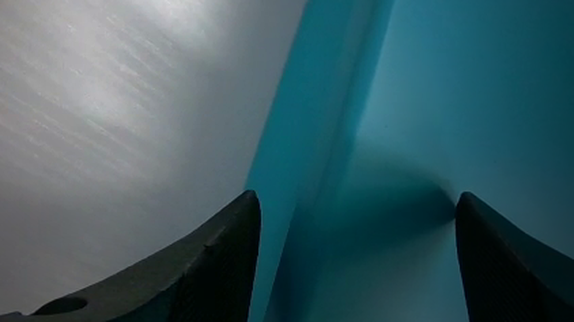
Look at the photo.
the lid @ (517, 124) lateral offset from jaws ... right 1.9 inches
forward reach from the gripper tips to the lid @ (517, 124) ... 1.0 inches
